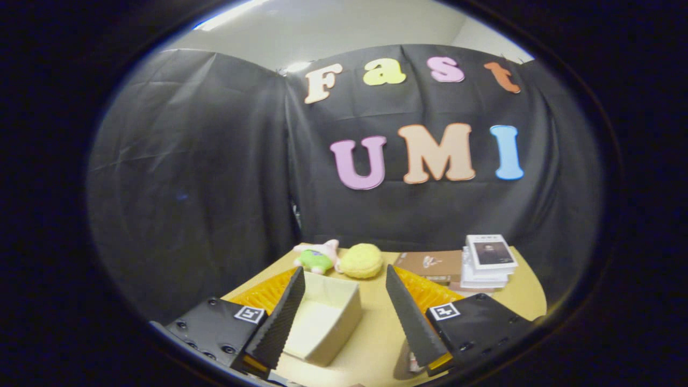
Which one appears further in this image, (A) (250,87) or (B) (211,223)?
(A) (250,87)

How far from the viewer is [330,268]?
0.67 metres

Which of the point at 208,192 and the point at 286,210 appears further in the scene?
the point at 286,210

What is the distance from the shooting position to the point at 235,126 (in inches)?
27.35

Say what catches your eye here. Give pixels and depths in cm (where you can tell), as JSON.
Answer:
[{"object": "yellow cushion", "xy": [362, 260], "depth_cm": 58.1}, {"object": "desk", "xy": [375, 333]}, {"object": "storage box", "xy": [328, 316], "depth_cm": 38.7}, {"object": "plush toy", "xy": [317, 257], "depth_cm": 63.5}, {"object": "brown box", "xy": [430, 264], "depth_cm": 52.5}]

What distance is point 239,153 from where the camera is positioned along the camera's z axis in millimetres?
739

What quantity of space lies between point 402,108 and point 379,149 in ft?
0.94

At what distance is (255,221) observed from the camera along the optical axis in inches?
31.83

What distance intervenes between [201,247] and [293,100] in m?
1.18

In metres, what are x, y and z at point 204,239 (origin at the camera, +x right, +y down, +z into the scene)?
(-0.586, 0.184, 0.525)

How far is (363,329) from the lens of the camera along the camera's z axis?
34.0cm

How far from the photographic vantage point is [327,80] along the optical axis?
36.10 inches

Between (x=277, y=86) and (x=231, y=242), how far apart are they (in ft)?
3.97

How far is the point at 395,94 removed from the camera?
77.1cm

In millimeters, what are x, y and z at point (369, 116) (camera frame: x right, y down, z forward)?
(116, -520, 857)

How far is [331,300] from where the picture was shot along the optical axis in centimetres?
42.0

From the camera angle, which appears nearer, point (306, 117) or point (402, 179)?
point (402, 179)

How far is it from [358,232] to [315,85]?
115.9 cm
